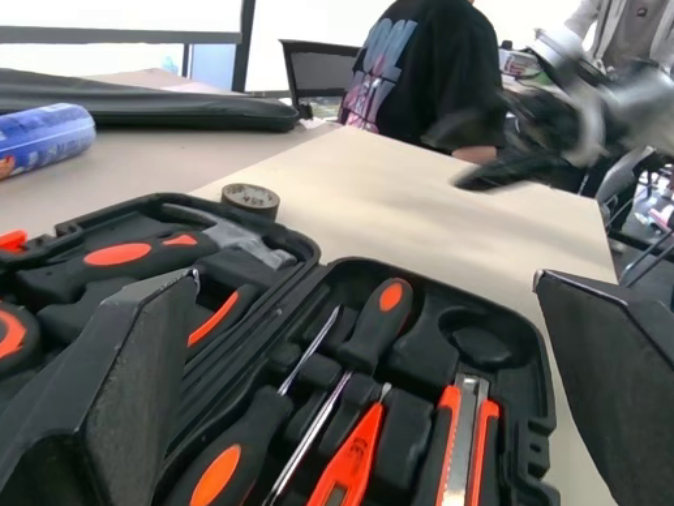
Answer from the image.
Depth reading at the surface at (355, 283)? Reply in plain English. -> That's 34.8 cm.
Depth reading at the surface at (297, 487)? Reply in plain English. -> That's 19.7 cm.
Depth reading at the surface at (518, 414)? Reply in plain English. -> That's 25.1 cm.
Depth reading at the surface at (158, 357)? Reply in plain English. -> That's 8.1 cm.
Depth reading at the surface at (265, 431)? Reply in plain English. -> That's 20.9 cm.
